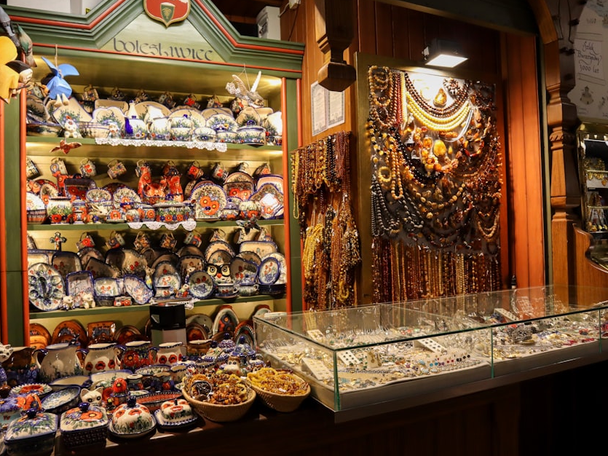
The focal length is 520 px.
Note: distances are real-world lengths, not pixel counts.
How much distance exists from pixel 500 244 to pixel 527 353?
159 cm

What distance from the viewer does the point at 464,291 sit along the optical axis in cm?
332

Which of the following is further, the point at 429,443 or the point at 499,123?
the point at 499,123

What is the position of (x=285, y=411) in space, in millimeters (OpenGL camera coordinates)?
(-56, -574, -1637)

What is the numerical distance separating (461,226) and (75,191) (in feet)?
8.20

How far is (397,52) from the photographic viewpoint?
3.20 m

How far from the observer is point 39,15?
297cm

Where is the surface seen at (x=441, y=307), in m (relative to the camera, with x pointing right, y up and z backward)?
(0.65, -0.37, -2.42)

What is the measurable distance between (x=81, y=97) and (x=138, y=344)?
2044mm

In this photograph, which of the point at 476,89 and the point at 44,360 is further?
the point at 476,89

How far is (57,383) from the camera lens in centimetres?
191

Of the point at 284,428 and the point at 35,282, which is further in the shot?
the point at 35,282

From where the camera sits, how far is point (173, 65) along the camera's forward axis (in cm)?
325

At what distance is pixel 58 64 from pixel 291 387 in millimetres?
2499

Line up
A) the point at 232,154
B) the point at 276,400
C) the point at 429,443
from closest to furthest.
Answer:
the point at 276,400
the point at 429,443
the point at 232,154

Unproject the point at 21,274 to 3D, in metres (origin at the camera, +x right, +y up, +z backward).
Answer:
(-1.56, -0.25, -2.94)

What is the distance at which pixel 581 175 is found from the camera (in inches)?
123

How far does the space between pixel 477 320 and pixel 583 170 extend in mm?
1512

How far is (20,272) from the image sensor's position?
9.62 feet

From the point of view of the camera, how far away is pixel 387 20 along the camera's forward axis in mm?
3160

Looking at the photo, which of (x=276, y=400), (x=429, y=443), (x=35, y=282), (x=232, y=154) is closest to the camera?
(x=276, y=400)

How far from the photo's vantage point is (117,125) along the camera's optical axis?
334 centimetres

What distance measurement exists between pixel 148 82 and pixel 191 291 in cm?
145
